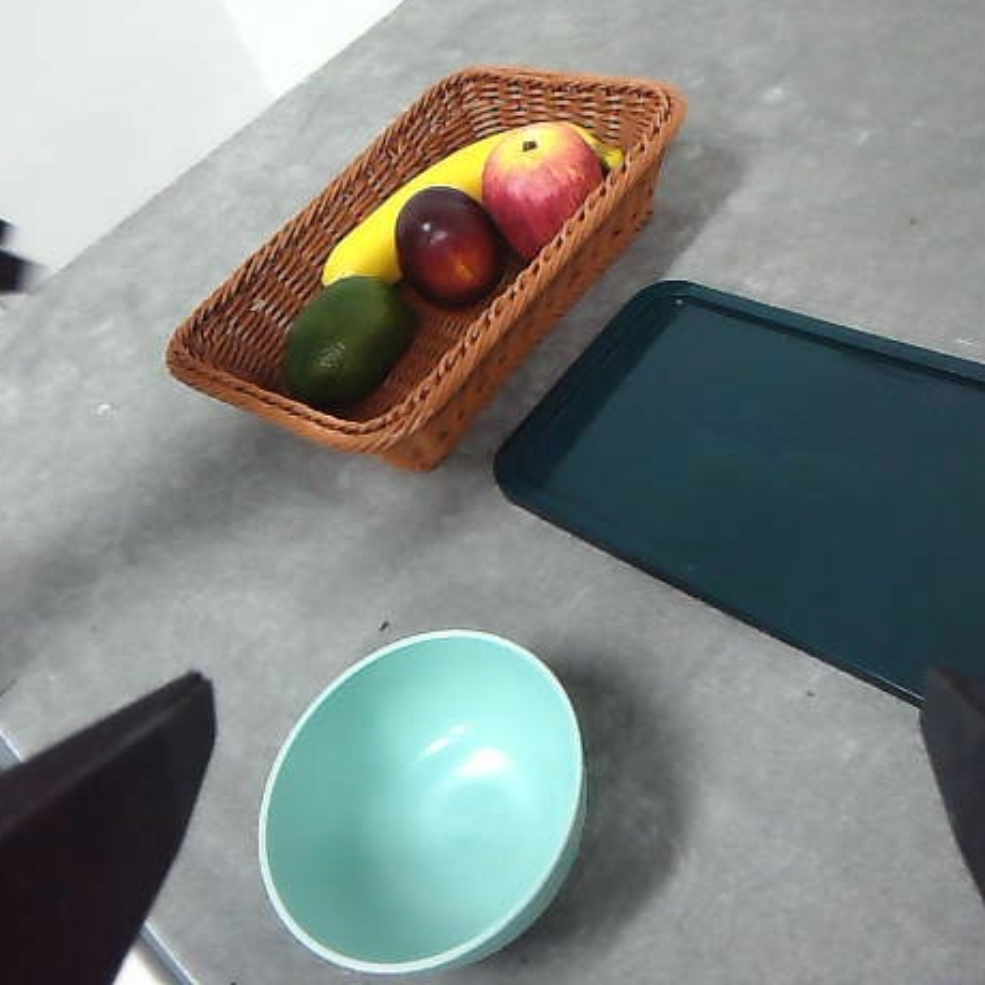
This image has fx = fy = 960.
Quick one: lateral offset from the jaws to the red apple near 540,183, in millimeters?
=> Approximately 14 millimeters left.
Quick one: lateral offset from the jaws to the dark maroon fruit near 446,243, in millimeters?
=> Approximately 66 millimeters left.
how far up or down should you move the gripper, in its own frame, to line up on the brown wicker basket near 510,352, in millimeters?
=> Go 55 millimeters down.
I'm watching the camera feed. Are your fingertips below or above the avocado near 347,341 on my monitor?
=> In the picture, the fingertips are below the avocado near 347,341.
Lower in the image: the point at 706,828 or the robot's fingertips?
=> In the image, the point at 706,828 appears lower than the robot's fingertips.
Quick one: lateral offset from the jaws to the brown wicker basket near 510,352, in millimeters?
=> Approximately 30 millimeters left.
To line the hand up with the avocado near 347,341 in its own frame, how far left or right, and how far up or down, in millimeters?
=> Aligning the claw with the avocado near 347,341 in the gripper frame takes 119 millimeters left and 54 millimeters down.
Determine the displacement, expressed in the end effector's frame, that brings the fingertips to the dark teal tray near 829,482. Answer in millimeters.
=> It's 117 millimeters right, 90 millimeters down and 294 millimeters forward.
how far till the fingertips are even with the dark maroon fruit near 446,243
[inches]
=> Around 17.1 inches to go.
